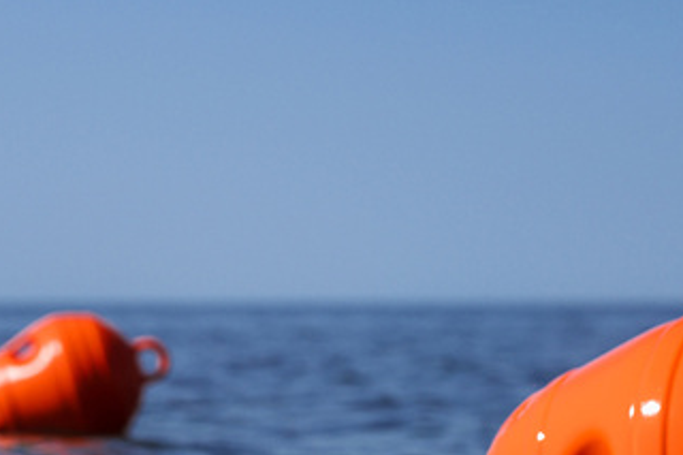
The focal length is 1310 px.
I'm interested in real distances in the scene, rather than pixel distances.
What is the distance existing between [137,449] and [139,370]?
79 centimetres

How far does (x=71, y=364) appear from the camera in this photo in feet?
31.1

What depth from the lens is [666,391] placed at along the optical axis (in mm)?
4553

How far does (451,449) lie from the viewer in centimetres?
922

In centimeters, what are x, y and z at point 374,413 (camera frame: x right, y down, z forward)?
(31, 175, 1232)

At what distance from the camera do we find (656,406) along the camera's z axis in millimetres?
4549

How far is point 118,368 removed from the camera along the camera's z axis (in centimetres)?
964

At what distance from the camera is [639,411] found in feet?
15.1

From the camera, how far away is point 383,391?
15197 millimetres

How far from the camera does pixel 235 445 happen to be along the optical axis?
9.86 metres

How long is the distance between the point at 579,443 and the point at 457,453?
4.18 metres

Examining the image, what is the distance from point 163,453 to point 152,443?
0.73 metres

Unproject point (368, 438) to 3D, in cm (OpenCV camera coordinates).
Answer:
(21, 163, 1008)

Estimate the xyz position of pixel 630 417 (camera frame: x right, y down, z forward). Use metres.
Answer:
(1.02, 0.67, 4.62)

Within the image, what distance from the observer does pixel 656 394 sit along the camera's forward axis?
4569mm
